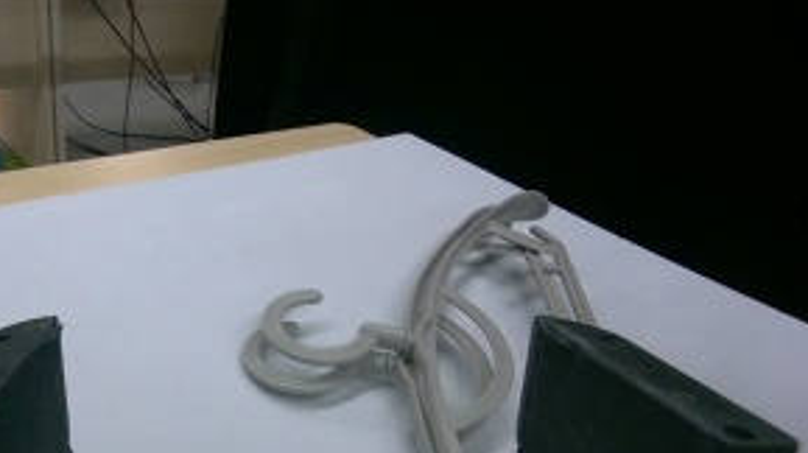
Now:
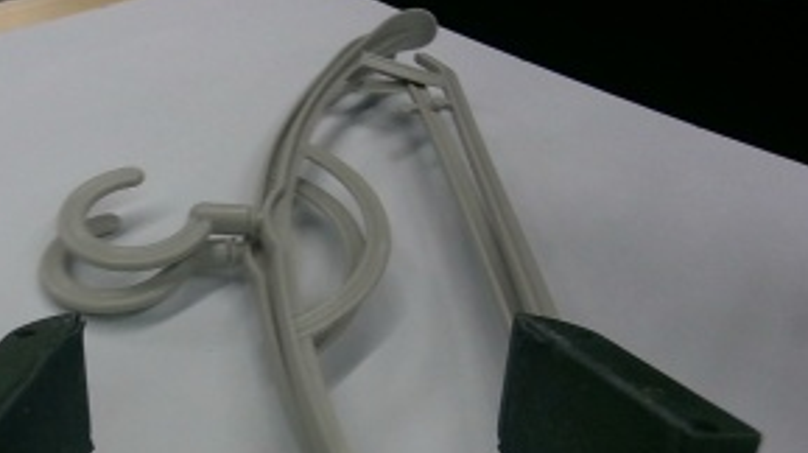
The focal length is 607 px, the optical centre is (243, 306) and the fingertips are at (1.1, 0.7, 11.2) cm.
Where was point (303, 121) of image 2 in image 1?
[444, 269]
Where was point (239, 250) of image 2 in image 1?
[394, 361]
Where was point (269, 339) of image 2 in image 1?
[419, 428]
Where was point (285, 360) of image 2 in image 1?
[434, 443]
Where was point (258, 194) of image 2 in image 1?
[407, 321]
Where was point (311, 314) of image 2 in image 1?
[452, 415]
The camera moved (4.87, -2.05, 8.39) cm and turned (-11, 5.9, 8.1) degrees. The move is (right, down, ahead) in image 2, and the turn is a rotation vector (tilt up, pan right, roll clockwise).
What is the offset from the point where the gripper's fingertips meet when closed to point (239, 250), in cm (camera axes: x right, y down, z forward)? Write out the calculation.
In image 1: (394, 361)
Lens distortion: small
With the camera's turn undone = (394, 361) rotated by (11, -5.9, -8.1) degrees = (327, 227)
Parallax in x = 327 - 239 = 88 px
Pixels from centre = 327 - 243 = 84 px
Depth = (focal length · move right - pixels from centre · move ahead) / parallax = (607 · 4.87 - 84 · 8.39) / 88 = (2956.09 - 704.76) / 88 = 2251.33 / 88 = 25.6 cm
Right of the camera = (x - centre x) · depth / focal length = (239 - 243) · 25.6 / 607 = -0.2 cm
Down from the camera = (y - centre y) · depth / focal length = (250 - 306) · 25.6 / 607 = -2.4 cm
From the fingertips = (right, down, depth) - fingertips = (-0.2, -2.4, 25.6) - (1.1, 0.7, 11.2) = (-1.3, -3.1, 14.4) cm
Is that point where the fingertips would close? no
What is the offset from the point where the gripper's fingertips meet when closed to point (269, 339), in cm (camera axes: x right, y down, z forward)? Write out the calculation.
In image 1: (419, 428)
Lens distortion: small
With the camera's turn undone = (419, 428) rotated by (11, -5.9, -8.1) degrees = (357, 288)
Parallax in x = 357 - 269 = 88 px
Pixels from centre = 357 - 243 = 114 px
Depth = (focal length · move right - pixels from centre · move ahead) / parallax = (607 · 4.87 - 114 · 8.39) / 88 = (2956.09 - 956.46) / 88 = 1999.63 / 88 = 22.7 cm
Right of the camera = (x - centre x) · depth / focal length = (269 - 243) · 22.7 / 607 = 1.0 cm
Down from the camera = (y - centre y) · depth / focal length = (339 - 306) · 22.7 / 607 = 1.2 cm
From the fingertips = (right, down, depth) - fingertips = (1.0, 1.2, 22.7) - (1.1, 0.7, 11.2) = (-0.1, 0.5, 11.5) cm
Is that point where the fingertips would close? no
